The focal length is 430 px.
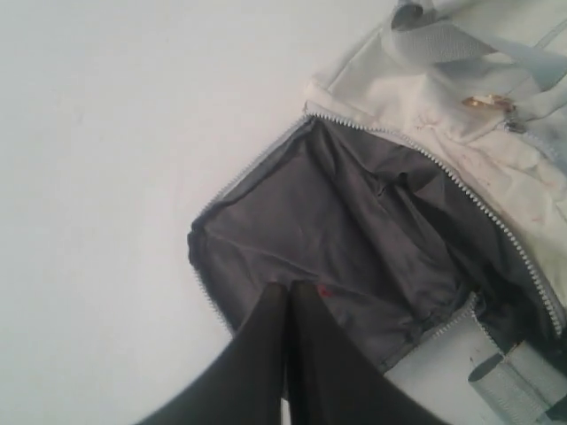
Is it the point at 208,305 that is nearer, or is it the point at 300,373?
the point at 300,373

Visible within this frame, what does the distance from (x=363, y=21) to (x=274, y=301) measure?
40.8 cm

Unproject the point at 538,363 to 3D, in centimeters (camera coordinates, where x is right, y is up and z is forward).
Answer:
(17.2, -11.4, 29.5)

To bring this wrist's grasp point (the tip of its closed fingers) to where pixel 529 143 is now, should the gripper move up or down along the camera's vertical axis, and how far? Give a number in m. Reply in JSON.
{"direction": "up", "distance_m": 0.063}

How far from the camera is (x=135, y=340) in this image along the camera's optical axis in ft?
1.238

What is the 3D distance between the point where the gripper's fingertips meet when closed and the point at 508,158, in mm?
226

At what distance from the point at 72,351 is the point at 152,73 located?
0.269 m

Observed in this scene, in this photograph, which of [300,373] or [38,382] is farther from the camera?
[38,382]

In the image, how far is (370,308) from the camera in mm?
351

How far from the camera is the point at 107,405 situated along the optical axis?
36.4 cm

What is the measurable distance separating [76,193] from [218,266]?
160 millimetres

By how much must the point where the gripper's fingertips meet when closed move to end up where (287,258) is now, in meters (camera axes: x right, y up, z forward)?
(0.003, -0.022, 0.237)

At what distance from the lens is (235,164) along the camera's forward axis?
41.4 cm

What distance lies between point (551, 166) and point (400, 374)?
0.195 meters

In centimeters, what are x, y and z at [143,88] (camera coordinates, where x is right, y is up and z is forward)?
(-13.8, 10.4, 43.9)

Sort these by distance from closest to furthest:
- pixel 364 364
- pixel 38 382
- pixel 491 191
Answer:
1. pixel 364 364
2. pixel 491 191
3. pixel 38 382

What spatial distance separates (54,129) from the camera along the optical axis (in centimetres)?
43.2

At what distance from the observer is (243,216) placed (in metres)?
0.375

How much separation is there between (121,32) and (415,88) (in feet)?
0.988

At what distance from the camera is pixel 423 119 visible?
0.342 m

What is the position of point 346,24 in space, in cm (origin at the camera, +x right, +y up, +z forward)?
(6.6, 17.2, 44.6)

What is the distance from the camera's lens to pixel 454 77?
1.236ft

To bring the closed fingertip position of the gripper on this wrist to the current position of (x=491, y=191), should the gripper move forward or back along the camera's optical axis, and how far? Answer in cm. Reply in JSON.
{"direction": "forward", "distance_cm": 17.0}

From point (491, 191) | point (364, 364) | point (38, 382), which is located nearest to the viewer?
point (364, 364)

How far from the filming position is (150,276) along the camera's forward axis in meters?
0.391

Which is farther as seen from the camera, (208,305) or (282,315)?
(208,305)

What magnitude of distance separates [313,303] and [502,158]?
0.774 ft
